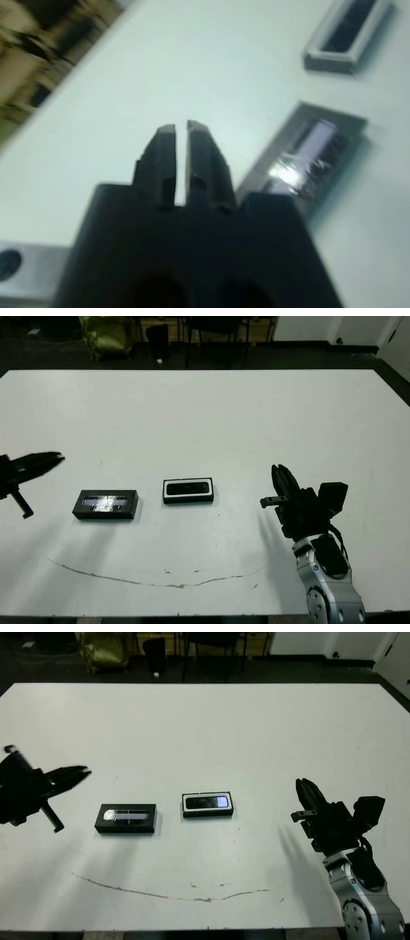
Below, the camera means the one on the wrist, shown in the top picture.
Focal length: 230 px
please estimate depth for the box at (350, 29)
Measure in cm. Return JSON. Answer: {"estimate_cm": 23.2}
Depth reading at the lid at (307, 157)? Measure in cm. Return JSON. Answer: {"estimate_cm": 18.5}
Compute the depth of the surface at (399, 23) in camera coordinates. Measure in cm. Return JSON. Answer: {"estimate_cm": 23.4}
What's the camera's distance to the surface at (7, 113)? Measure in cm. Return JSON. Answer: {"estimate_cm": 171.4}
Report the depth value at the surface at (100, 106). Measure in cm. Return JSON. Answer: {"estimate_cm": 41.5}
The surface at (329, 217) vs the surface at (74, 163): is the first one nearer the camera? Return JSON. Answer: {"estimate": true}
